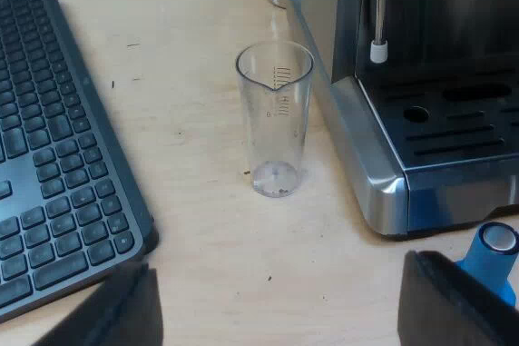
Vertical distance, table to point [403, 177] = 2.2 inches
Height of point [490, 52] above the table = 2.4 inches
